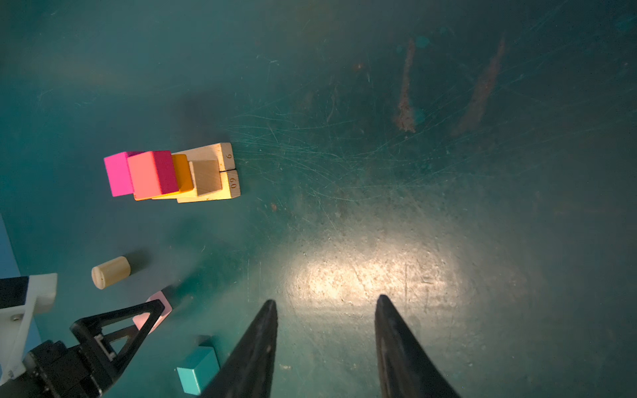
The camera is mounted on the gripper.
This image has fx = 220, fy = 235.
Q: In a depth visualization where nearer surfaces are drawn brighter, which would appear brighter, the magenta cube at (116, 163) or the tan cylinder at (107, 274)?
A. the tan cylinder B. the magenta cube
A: B.
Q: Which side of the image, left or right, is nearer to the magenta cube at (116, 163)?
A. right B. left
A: B.
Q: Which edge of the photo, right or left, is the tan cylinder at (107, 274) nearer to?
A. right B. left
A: B.
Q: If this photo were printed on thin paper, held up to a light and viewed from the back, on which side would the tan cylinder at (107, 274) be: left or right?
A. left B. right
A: B.
